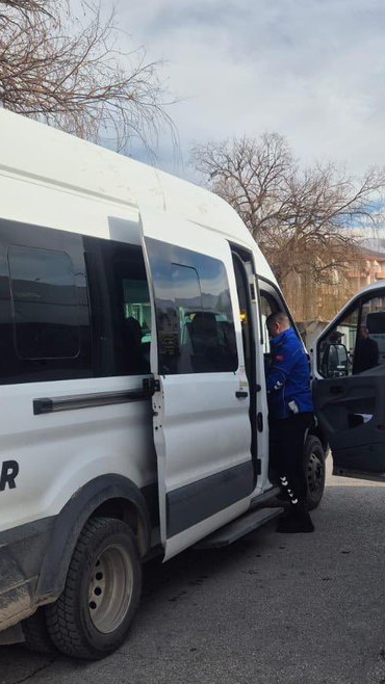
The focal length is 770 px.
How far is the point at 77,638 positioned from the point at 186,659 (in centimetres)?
59

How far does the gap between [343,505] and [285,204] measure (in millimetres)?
27887

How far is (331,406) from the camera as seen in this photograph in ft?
22.1

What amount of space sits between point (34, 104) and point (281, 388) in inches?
194

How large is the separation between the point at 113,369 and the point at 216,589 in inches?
72.6

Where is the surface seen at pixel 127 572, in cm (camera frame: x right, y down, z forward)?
(-35, 124, 408)

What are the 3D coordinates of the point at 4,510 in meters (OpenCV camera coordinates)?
(-0.79, 0.71, 3.22)

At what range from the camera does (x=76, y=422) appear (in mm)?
3712

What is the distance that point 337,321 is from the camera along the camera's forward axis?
22.6 feet

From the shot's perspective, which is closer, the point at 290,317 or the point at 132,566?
the point at 132,566

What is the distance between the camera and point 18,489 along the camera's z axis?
130 inches

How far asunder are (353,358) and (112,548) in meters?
3.37

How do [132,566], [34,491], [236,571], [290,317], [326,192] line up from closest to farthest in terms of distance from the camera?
[34,491]
[132,566]
[236,571]
[290,317]
[326,192]

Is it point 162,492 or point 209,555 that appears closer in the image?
point 162,492

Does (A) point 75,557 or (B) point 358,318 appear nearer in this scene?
(A) point 75,557

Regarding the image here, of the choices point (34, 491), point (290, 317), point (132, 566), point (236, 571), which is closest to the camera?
point (34, 491)

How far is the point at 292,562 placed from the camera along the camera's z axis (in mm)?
5586

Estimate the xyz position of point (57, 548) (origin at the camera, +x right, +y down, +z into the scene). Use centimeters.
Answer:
(-61, 94, 347)

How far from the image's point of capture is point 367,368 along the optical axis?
6475 mm

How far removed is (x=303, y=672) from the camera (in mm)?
3671

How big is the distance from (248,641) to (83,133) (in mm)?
7055

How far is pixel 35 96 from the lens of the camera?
9.14 m

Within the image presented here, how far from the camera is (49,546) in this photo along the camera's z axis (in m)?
3.46
